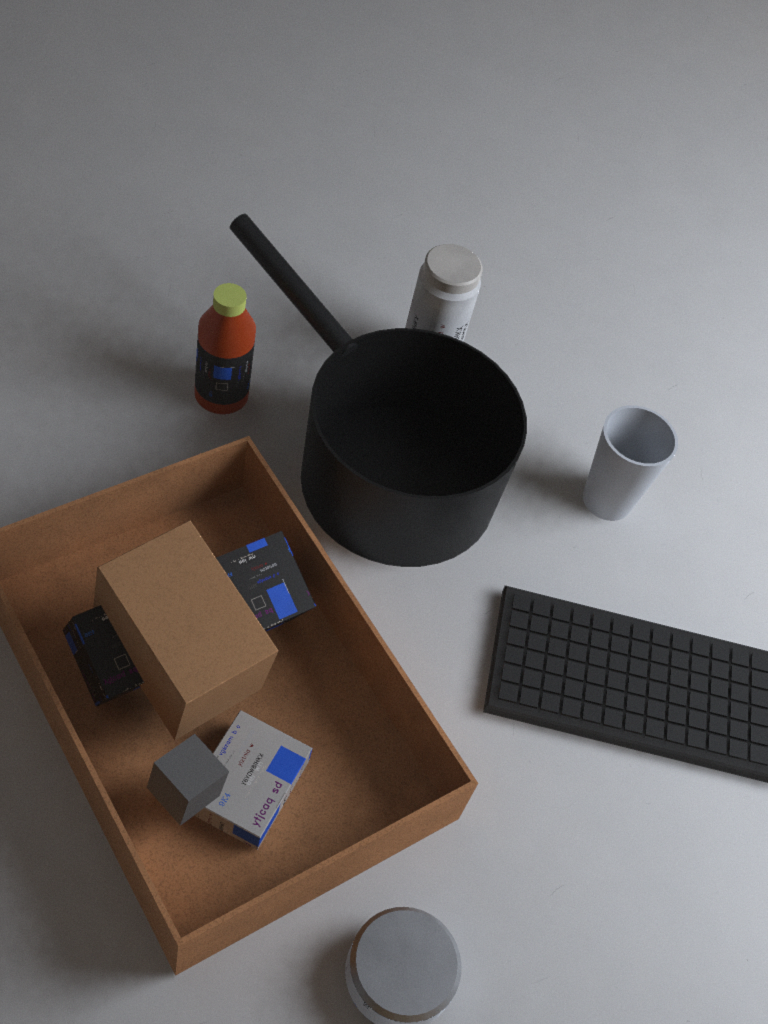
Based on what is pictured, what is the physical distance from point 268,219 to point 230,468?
0.388 metres

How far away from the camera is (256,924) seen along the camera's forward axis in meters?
0.967

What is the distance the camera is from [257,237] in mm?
1218

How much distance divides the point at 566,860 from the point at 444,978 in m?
0.161

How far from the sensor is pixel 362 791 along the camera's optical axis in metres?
1.059

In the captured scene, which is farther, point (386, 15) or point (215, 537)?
point (386, 15)

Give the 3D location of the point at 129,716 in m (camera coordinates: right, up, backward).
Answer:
(-0.212, -0.171, -1.064)

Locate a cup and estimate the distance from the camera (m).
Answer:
(623,475), 1.197 m

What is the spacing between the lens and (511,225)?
4.913ft

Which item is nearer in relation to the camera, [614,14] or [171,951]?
[171,951]

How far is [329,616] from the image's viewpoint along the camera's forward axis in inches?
44.86

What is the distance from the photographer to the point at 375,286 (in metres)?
1.404

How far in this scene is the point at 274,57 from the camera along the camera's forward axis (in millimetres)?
1608

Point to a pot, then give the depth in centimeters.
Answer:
(400, 432), 128.5 centimeters

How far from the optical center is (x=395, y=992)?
93.9 centimetres

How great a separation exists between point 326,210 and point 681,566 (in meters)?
0.576

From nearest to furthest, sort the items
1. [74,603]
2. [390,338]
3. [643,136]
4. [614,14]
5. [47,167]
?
[74,603]
[390,338]
[47,167]
[643,136]
[614,14]

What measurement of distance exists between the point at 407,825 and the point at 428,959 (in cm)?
9.9

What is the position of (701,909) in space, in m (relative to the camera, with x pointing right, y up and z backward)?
(0.262, -0.327, -1.051)
